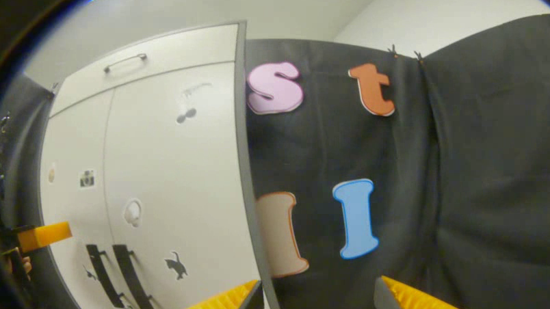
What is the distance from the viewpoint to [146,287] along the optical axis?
26.6 cm

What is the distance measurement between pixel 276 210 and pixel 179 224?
378 mm

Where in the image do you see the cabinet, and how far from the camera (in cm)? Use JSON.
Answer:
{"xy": [174, 166], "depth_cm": 32.3}

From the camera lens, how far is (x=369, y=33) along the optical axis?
1587 millimetres

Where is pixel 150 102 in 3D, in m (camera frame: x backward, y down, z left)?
(-0.345, -0.116, 0.228)

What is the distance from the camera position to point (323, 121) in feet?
2.297

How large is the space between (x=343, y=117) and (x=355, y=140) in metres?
0.097

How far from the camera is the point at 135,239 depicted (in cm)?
28.5

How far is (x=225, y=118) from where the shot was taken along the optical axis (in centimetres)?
35.4

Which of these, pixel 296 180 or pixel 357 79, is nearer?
pixel 296 180

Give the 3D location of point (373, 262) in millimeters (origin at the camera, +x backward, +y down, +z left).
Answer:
(-659, 452, -356)

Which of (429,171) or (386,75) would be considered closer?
(429,171)

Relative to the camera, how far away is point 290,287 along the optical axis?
0.617 m

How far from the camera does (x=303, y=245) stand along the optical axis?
639 mm

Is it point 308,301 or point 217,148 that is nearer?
point 217,148

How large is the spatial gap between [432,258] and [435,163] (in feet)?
1.542

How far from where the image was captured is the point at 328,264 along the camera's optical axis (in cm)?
64.3

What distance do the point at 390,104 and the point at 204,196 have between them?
731 millimetres
